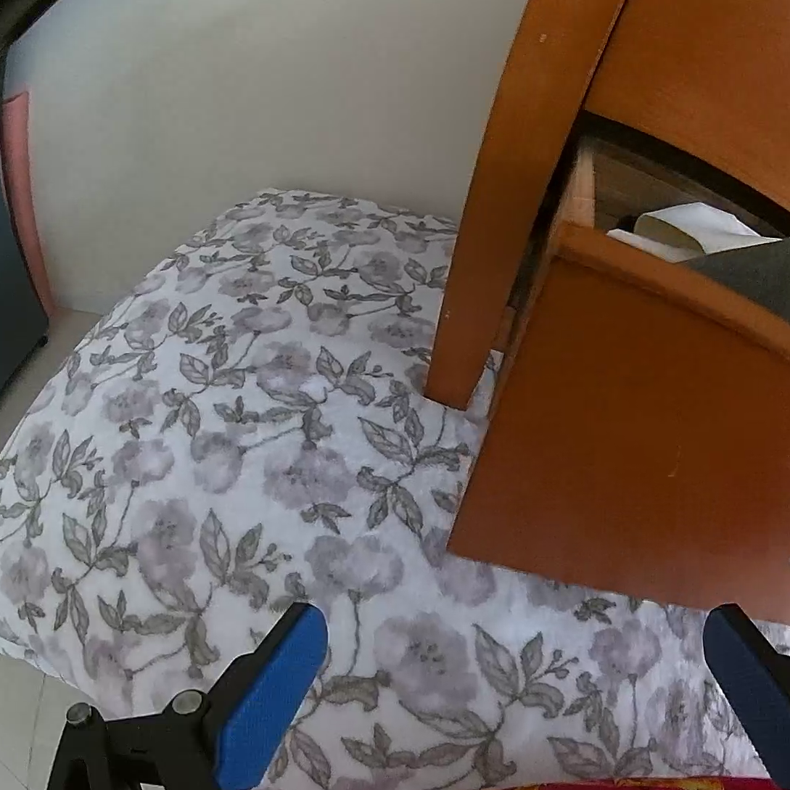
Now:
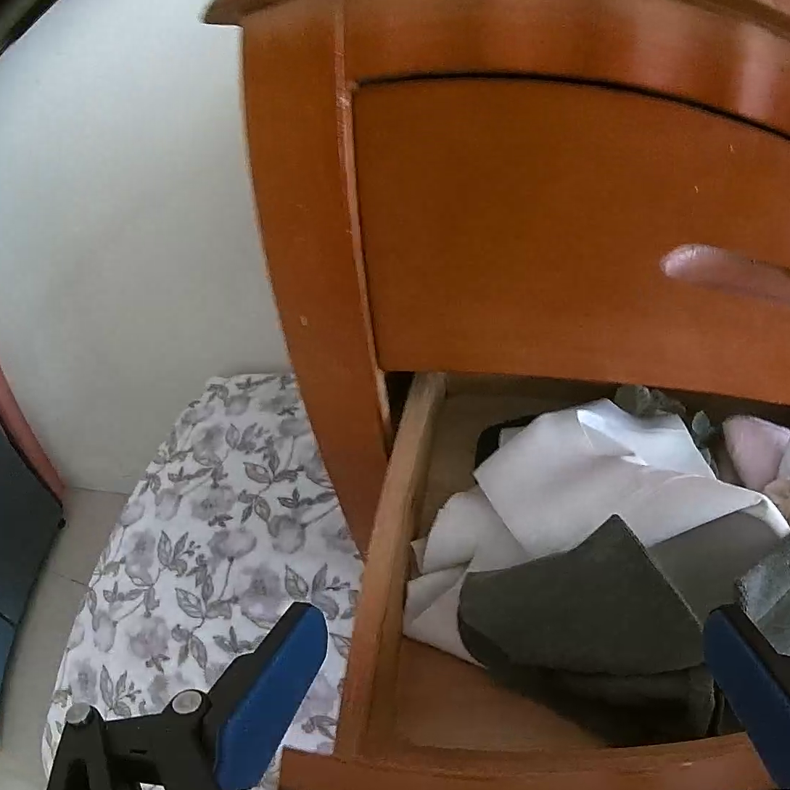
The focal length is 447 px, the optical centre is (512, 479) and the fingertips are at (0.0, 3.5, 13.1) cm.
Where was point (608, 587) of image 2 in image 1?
out of view
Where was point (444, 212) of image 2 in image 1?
[694, 14]
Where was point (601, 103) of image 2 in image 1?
out of view
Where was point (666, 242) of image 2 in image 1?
out of view
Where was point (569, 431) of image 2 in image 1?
[722, 214]
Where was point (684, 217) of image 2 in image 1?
out of view
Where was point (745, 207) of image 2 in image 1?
out of view
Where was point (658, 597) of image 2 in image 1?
out of view
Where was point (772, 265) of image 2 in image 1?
out of view
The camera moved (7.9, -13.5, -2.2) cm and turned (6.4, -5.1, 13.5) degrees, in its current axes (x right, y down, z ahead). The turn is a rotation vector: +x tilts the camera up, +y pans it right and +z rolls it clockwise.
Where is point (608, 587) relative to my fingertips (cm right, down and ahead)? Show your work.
Same point in image 1: out of view, so can't triangulate
Depth ≈ 15.8 cm
Right of the camera ≈ 3.5 cm
Down from the camera ≈ 4.0 cm
From the fingertips = (right, down, depth) - fingertips = (3.5, 4.0, 15.8) - (0.0, 3.5, 13.1) = (3.5, 0.5, 2.7) cm
Is that point where the fingertips would close? no
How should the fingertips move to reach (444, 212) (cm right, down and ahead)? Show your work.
Same point in image 1: (694, 14)
Lens distortion: too large to triangulate
Depth ≈ 16.3 cm
Right of the camera ≈ -2.9 cm
Down from the camera ≈ -11.3 cm
From the fingertips = (right, down, depth) - fingertips = (-2.9, -11.3, 16.3) - (0.0, 3.5, 13.1) = (-2.9, -14.8, 3.2) cm
Is that point where the fingertips would close? no
